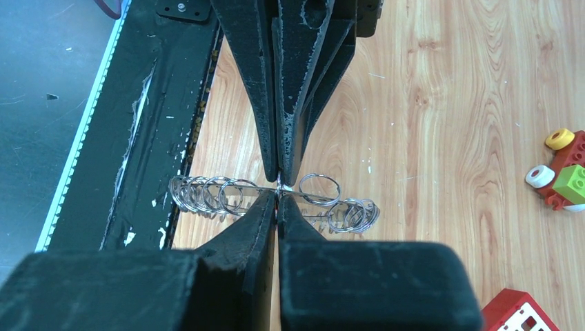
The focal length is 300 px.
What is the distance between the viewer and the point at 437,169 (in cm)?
36.8

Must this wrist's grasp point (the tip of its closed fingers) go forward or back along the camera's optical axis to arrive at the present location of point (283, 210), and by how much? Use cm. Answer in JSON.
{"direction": "back", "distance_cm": 3.2}

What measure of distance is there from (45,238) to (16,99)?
0.172 m

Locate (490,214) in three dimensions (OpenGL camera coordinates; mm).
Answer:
(245, -62, -357)

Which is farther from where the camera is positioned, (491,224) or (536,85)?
(536,85)

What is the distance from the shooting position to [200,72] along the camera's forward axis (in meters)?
0.379

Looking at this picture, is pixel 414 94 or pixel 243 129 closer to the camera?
pixel 243 129

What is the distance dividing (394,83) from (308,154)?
0.514 feet

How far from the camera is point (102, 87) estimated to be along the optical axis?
0.360 metres

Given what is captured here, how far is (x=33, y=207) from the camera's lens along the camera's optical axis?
320 mm

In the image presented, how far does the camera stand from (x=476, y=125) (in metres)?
0.389

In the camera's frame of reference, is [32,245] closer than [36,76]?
Yes

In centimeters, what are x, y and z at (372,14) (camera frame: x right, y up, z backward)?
(3.7, 6.7, -13.1)

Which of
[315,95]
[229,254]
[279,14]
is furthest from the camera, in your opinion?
[315,95]

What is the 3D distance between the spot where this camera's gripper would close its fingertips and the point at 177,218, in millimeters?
222

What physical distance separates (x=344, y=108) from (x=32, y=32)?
407mm

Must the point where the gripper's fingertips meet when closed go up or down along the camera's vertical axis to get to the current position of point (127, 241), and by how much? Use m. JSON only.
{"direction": "down", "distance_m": 0.067}

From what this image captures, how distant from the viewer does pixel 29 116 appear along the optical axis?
0.344 meters

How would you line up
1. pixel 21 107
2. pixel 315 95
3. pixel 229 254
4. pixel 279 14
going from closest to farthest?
pixel 229 254 < pixel 279 14 < pixel 315 95 < pixel 21 107

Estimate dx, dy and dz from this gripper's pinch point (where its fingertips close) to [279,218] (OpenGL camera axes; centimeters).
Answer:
(0.2, -0.2, 4.0)

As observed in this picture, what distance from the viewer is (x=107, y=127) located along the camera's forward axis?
1.139 feet

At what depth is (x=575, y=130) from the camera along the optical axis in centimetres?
39.8

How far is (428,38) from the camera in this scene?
41.9cm

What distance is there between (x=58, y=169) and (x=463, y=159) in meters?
0.486

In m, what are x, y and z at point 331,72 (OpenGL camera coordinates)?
(0.021, 0.045, -0.146)

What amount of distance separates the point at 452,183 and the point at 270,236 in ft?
1.111

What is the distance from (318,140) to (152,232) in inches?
8.59
